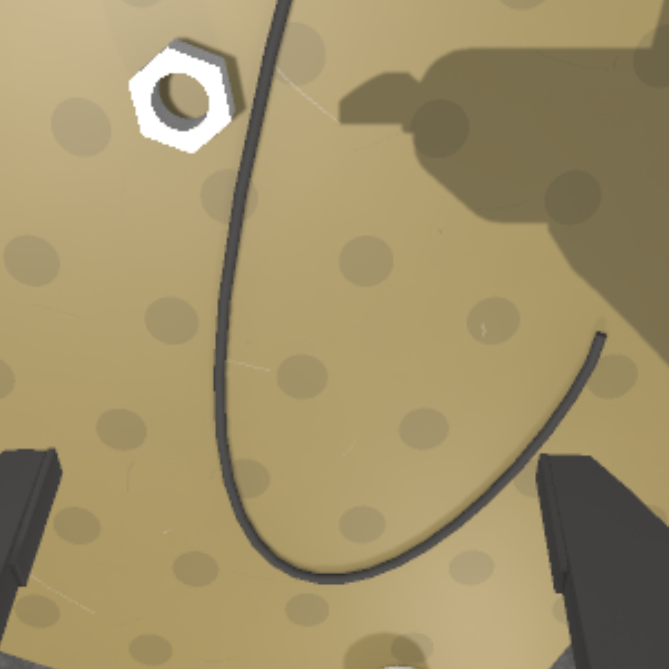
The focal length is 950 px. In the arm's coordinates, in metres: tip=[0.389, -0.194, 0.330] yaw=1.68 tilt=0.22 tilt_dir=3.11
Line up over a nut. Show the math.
Nut: pixel (161, 116)
Where the gripper would land: (320, 90)
Error right in the picture ≈ -0.057 m
Error up in the picture ≈ -0.007 m
Picture right, in the arm's axes = (cos(yaw), sin(yaw)) = (cos(1.68), sin(1.68)) = (-0.109, 0.994)
Picture up, in the arm's axes = (-sin(yaw), cos(yaw)) = (-0.994, -0.109)
Move = error right · picture right + error up · picture up = -0.057 · (-0.109, 0.994) + (-0.007) · (-0.994, -0.109) = (0.013, -0.056) m
Goal = tip + move = (0.389, -0.194) + (0.013, -0.056) = (0.402, -0.250) m
Length of the move = √(0.013² + (-0.056)²) = 0.057 m
Already lined up (within 0.02 m)? 0.057 ≥ 0.02, so no
